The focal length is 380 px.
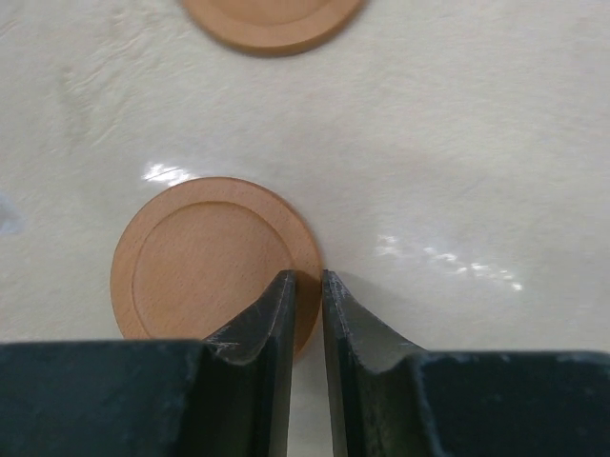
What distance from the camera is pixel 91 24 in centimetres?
16.3

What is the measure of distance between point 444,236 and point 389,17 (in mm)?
94

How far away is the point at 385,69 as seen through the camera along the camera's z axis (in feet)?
0.51

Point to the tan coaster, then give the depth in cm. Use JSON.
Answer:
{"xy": [210, 257], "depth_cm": 15.6}

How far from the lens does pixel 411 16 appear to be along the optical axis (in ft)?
0.51

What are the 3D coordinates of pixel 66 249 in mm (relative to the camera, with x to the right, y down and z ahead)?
(-109, 7, 165)

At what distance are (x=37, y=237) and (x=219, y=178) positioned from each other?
0.288 ft

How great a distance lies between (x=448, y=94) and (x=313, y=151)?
6.0 cm

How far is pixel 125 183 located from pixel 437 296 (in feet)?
0.47

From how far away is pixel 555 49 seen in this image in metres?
0.15

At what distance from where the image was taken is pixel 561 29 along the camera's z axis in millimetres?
151

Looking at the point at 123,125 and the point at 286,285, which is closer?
the point at 286,285

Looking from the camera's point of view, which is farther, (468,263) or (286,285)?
(468,263)

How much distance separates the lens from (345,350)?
7.2 cm

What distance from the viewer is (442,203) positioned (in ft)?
0.51

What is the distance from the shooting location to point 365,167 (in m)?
0.16

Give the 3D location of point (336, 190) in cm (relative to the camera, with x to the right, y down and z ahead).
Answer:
(1.0, -1.8, 15.7)

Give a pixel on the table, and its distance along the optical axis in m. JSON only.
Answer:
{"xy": [477, 143], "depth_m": 0.153}
